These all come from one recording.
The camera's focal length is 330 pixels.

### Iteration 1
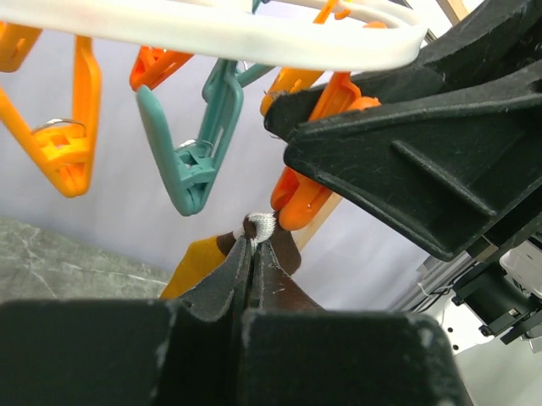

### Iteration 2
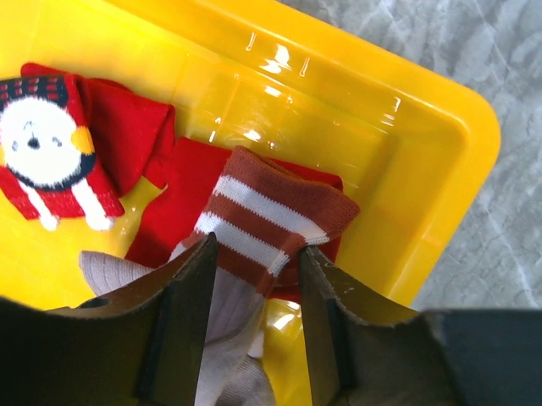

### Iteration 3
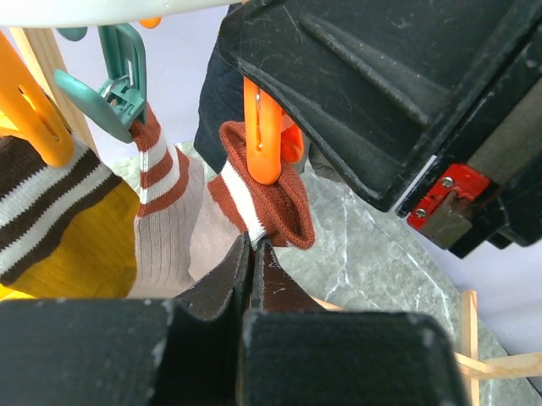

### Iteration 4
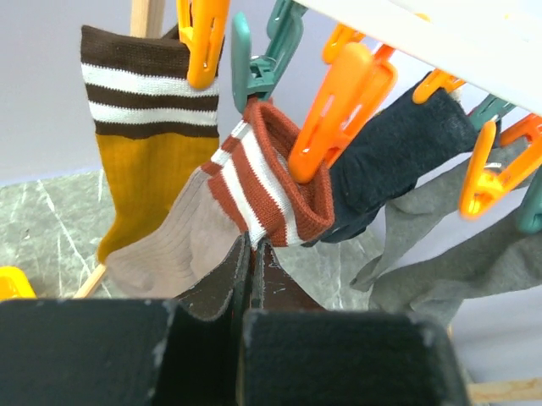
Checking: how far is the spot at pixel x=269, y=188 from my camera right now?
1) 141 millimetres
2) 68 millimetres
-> 1
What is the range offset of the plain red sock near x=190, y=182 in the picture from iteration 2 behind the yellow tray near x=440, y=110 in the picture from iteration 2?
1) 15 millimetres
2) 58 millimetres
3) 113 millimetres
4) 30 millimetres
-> 2
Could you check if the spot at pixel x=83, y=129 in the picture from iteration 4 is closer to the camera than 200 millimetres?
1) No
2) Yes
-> 1
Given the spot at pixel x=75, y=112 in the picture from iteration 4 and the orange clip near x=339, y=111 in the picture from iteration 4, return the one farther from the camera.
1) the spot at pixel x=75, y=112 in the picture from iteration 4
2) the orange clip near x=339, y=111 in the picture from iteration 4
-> 1
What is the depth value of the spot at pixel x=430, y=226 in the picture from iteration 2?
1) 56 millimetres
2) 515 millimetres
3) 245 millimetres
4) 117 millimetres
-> 4
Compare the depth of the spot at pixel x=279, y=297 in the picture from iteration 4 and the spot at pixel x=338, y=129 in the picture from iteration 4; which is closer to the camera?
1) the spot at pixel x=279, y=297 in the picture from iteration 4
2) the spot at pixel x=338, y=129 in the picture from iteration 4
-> 1
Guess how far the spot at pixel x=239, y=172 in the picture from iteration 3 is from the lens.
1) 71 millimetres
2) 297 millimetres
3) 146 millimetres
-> 3
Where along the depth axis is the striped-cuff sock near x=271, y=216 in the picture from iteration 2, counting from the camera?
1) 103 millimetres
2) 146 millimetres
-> 2
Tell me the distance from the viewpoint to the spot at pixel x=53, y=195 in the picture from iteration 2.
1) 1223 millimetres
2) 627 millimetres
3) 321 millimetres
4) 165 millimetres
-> 4
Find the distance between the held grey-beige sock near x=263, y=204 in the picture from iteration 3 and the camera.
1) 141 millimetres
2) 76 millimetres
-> 1
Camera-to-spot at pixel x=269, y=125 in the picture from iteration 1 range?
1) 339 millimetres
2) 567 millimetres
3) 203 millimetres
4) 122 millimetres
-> 4
